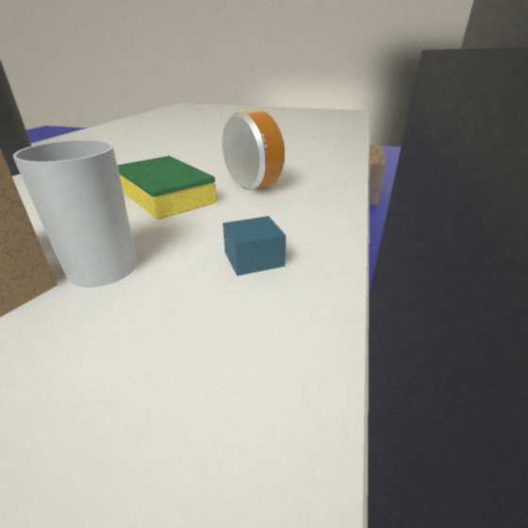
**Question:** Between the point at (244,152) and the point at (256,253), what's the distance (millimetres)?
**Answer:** 171

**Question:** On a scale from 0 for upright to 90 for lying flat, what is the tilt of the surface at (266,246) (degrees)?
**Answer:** 0

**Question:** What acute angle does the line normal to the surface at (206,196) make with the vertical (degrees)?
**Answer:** 90

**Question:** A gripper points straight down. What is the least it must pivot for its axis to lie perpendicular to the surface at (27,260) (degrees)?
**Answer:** 90

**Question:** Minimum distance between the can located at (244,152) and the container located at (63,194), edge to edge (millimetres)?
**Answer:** 157

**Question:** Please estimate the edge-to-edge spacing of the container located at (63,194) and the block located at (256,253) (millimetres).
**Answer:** 68

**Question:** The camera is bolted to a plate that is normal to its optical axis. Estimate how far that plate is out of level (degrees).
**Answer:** 57

